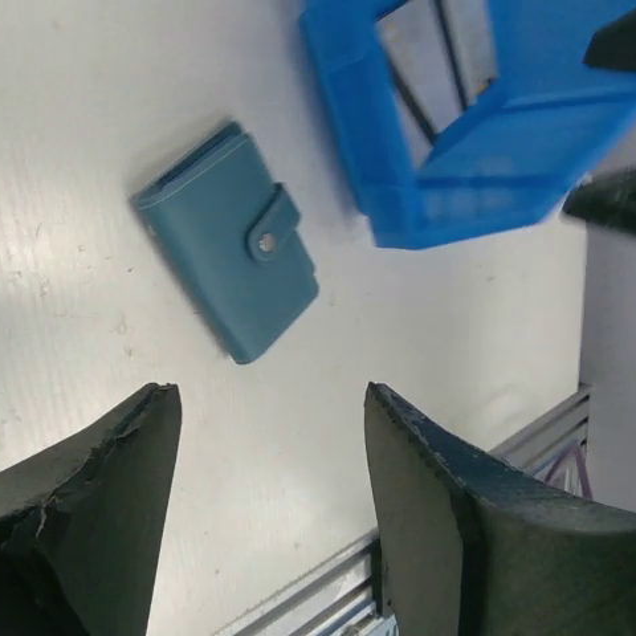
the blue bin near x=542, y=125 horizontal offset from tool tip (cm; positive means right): 19.0
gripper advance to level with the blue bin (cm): 28.8
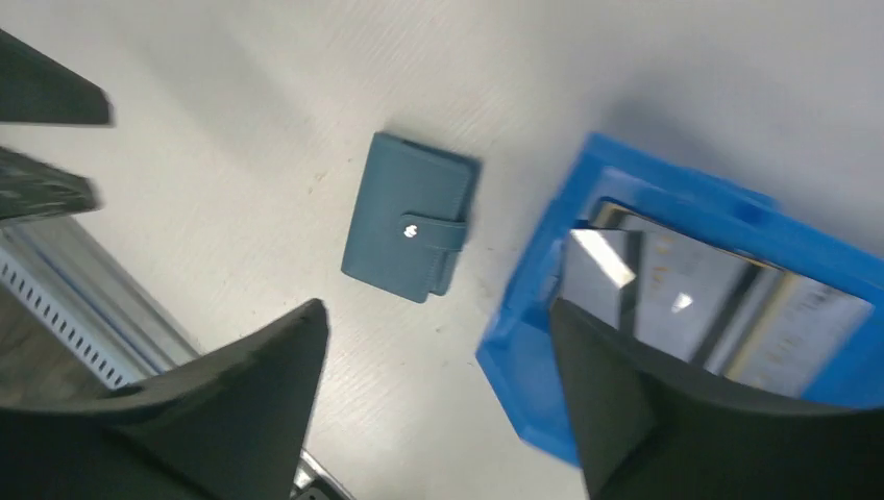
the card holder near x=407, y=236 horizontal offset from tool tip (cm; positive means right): -2.4
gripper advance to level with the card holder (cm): 12.5
